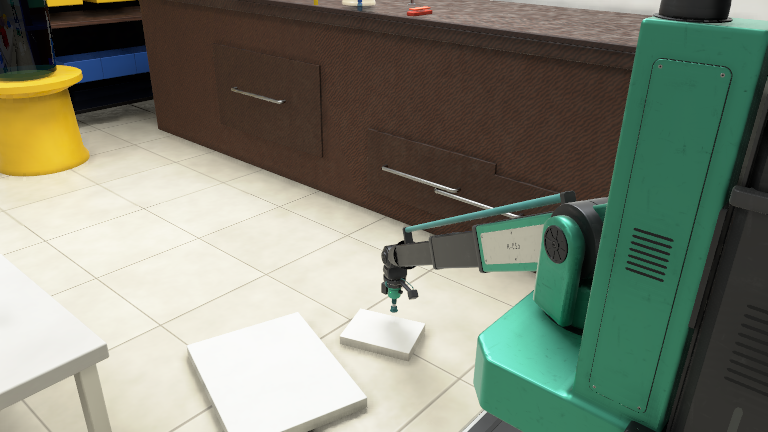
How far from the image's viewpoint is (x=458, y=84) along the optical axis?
2.188 metres

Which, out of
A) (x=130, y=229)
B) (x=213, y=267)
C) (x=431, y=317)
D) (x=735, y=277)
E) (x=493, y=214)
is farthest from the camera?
(x=130, y=229)

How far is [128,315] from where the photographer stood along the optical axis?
195.6 cm

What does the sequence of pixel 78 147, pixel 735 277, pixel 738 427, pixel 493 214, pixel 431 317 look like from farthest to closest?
pixel 78 147, pixel 431 317, pixel 493 214, pixel 738 427, pixel 735 277

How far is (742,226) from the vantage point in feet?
1.888

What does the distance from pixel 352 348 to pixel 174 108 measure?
7.480ft

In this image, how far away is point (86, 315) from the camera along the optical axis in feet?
6.405

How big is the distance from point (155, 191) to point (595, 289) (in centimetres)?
254.2

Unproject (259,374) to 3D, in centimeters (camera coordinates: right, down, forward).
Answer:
(-33.8, 43.0, 165.5)

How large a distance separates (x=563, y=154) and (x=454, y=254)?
33.71 inches

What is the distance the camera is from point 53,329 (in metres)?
1.351

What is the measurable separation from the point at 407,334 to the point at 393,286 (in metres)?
0.155

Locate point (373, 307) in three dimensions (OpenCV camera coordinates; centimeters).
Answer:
(-3.5, 30.3, 201.8)

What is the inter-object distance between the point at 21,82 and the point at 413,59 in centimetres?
192.1

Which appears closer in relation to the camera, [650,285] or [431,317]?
[650,285]

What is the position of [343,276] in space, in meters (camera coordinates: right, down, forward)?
(-0.146, 0.218, 2.195)

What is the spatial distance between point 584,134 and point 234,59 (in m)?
1.801

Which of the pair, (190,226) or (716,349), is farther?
(190,226)

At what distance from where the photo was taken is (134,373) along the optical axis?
1.704m

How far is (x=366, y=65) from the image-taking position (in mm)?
2449

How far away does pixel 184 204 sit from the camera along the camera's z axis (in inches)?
107.86

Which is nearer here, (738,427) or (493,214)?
(738,427)

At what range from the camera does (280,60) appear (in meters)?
2.767
